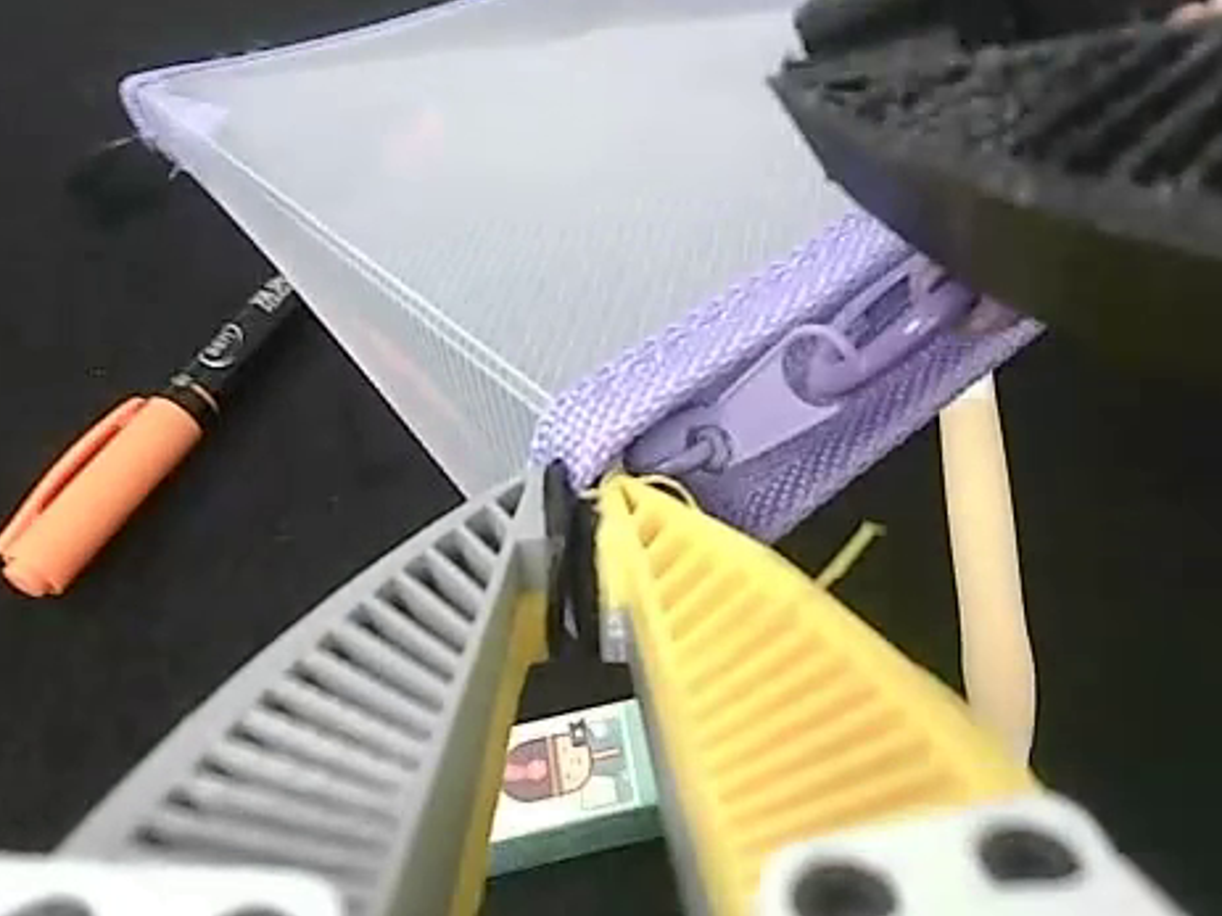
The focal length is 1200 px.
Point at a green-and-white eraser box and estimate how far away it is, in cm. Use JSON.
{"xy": [579, 793], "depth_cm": 17.9}
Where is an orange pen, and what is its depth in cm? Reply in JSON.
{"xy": [98, 481], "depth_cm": 23.1}
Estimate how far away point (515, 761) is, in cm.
18.3
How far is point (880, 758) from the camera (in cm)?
8.4
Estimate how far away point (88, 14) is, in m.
0.367
